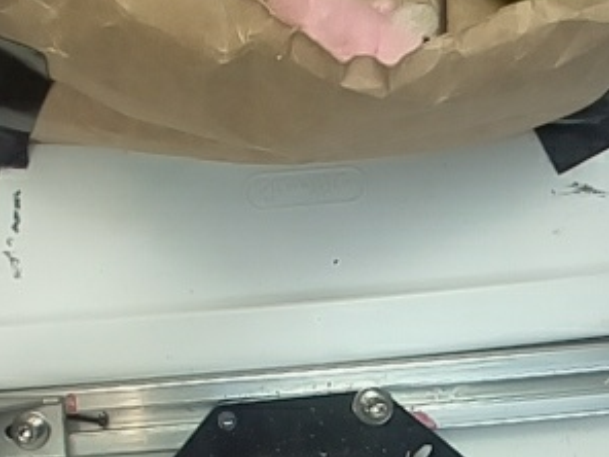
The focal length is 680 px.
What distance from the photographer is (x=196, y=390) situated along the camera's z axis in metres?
0.26

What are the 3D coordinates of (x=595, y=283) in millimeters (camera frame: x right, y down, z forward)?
(115, 21, 278)

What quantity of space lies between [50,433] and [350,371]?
0.391 feet

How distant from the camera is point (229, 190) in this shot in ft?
0.89

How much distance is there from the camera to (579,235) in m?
0.28

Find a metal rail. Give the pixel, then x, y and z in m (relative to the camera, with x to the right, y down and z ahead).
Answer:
[147,412], at (-0.060, 0.070, 0.253)

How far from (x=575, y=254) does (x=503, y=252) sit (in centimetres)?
2.9

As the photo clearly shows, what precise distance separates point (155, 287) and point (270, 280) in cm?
4.5

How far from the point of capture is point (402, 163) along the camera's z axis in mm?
280

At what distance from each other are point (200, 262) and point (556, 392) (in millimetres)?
149

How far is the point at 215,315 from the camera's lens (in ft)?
0.86

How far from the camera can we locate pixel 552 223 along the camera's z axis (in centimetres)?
28.1

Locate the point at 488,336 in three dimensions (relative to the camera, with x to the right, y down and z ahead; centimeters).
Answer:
(7.2, 4.2, 27.0)

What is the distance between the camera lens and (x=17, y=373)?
0.25m

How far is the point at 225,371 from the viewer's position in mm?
260
